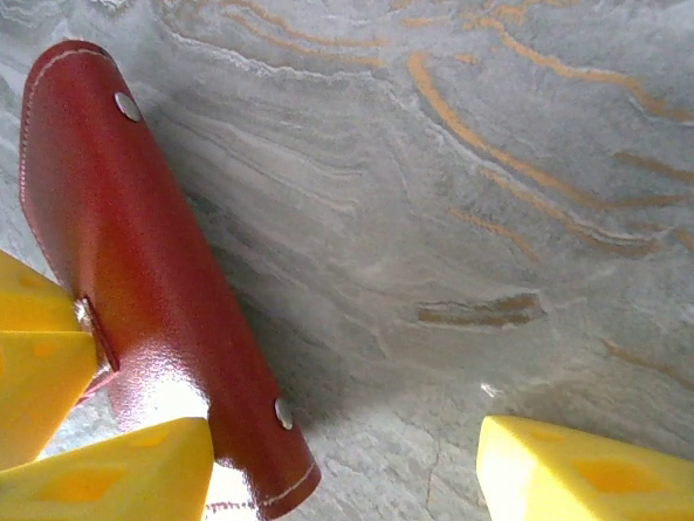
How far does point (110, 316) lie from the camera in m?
0.112

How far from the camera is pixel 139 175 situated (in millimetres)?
97

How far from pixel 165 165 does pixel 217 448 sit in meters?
0.063

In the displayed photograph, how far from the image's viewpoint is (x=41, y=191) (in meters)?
0.116

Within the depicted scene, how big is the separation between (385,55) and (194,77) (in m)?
0.051

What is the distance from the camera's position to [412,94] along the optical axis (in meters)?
0.087

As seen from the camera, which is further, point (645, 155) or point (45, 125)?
point (45, 125)

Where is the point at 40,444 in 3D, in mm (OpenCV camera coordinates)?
(-75, 45, 110)

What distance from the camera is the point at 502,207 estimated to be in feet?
0.272

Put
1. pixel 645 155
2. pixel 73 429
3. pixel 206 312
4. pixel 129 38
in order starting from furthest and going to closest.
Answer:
pixel 73 429, pixel 129 38, pixel 206 312, pixel 645 155

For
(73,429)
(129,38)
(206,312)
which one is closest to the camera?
(206,312)

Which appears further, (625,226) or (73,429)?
(73,429)

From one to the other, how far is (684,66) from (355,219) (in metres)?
0.060

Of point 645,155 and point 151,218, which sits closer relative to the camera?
point 645,155

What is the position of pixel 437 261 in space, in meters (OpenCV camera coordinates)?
(0.018, 0.000, 0.091)

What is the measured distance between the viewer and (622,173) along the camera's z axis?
7.3 centimetres

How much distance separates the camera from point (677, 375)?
2.94 inches

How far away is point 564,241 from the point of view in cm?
7.9

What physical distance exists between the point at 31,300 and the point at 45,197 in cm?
2.9

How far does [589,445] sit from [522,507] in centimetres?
1.5

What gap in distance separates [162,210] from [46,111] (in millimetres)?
36

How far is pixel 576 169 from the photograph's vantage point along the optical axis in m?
0.076

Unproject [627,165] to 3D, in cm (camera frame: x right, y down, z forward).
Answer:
(4.4, -1.5, 7.2)
